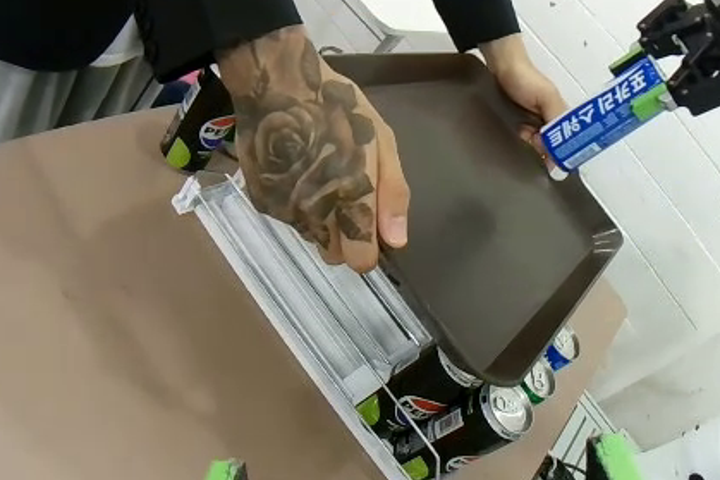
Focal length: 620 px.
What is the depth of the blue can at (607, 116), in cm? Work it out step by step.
Actual span: about 4.5 cm
Edge pixels: (593, 98), (622, 137)
Apparent span = sqrt((622 - 593)^2 + (137 - 98)^2) = 49 px
Depth = focal length * actual span / apparent span = 620 * 4.5 / 49 = 56.9 cm
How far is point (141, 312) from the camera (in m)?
0.50
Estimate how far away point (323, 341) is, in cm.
61.0
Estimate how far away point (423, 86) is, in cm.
65.4
